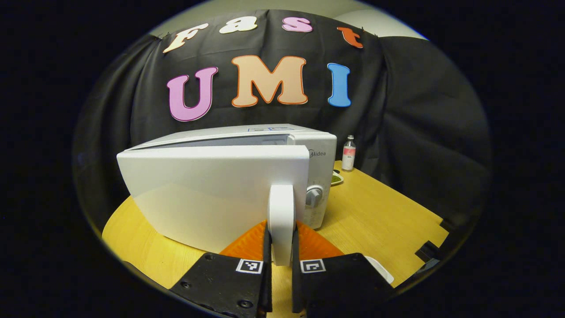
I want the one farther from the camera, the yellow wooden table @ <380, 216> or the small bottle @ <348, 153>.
In terms of distance to the camera, between the yellow wooden table @ <380, 216> and the small bottle @ <348, 153> the larger belongs to the small bottle.
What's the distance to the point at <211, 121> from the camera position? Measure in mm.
In camera coordinates, the point at <211, 121> has a depth of 551 millimetres.
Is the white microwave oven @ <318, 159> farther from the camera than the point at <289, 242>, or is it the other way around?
Between the point at <289, 242> and the white microwave oven @ <318, 159>, the one that lies farther from the camera is the white microwave oven @ <318, 159>.
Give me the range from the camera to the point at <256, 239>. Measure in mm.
Seen from the camera, the point at <256, 239> lies at a depth of 100 millimetres.
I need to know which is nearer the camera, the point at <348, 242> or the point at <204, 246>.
Of the point at <204, 246> and the point at <348, 242>, the one nearer the lens is the point at <204, 246>.
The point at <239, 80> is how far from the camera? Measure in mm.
Measured from the camera, the point at <239, 80> is 502 millimetres away.
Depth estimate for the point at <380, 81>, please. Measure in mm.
The point at <380, 81> has a depth from the camera of 562 millimetres.
